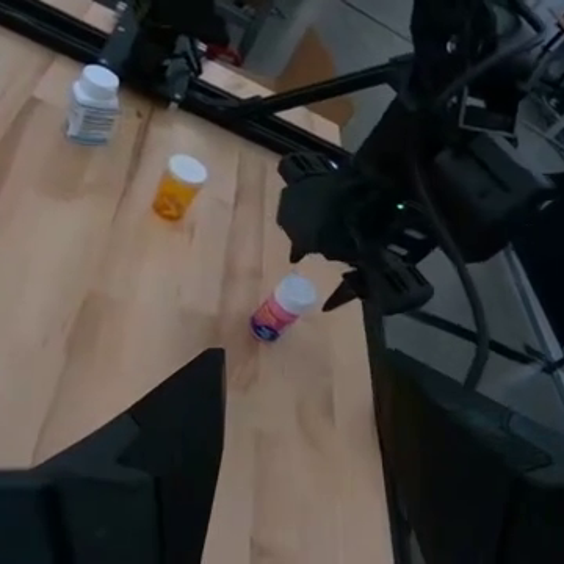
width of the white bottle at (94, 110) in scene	5.0 cm
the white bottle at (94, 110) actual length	9.1 cm
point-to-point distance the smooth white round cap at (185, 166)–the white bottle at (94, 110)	12.3 cm
